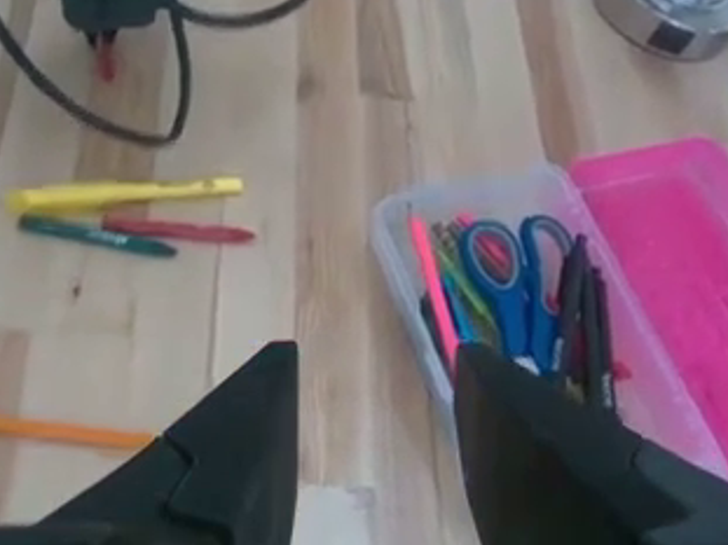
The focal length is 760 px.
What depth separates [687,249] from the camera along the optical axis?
0.524 meters

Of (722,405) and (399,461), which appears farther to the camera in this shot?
(722,405)

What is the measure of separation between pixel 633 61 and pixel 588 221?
0.675 ft

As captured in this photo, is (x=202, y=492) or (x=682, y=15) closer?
(x=202, y=492)

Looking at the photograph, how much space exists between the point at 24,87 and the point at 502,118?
32.1 cm

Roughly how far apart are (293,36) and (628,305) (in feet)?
0.935

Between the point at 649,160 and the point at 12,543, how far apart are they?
54.4 cm

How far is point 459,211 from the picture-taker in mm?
473

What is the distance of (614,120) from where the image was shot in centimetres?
57.1

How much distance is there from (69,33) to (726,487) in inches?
19.79

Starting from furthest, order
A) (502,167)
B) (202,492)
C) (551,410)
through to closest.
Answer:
(502,167), (551,410), (202,492)

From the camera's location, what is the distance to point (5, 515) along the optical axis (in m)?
0.350

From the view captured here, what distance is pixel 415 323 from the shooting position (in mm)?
421

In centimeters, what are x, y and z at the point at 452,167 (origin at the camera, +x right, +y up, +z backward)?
(5.8, 7.1, -51.1)

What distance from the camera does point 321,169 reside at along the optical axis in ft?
1.587

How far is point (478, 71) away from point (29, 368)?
36.8cm

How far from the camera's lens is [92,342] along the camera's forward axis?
1.301ft

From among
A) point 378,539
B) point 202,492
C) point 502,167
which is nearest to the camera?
point 202,492

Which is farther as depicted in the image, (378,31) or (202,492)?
(378,31)

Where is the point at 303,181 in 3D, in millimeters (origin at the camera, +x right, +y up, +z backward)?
(-39, 58, -476)

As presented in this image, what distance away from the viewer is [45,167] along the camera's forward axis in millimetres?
434

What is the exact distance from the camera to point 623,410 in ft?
1.467

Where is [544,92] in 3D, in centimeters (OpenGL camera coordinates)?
(13.1, 13.3, -56.5)
